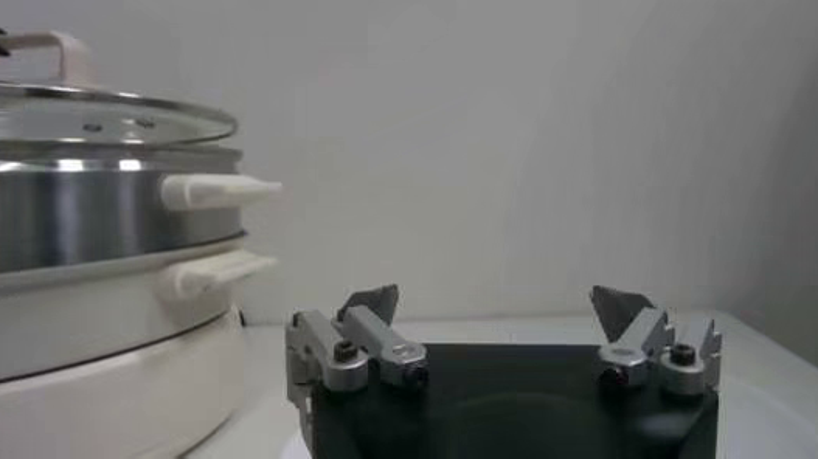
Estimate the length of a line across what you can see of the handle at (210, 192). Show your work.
Physical size: about 8.4 cm
Endpoints: (160, 192), (275, 192)
Size in the image = 275 - 160 = 115 px
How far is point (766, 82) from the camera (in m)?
0.698
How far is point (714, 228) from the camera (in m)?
0.703
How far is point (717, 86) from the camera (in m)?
0.697
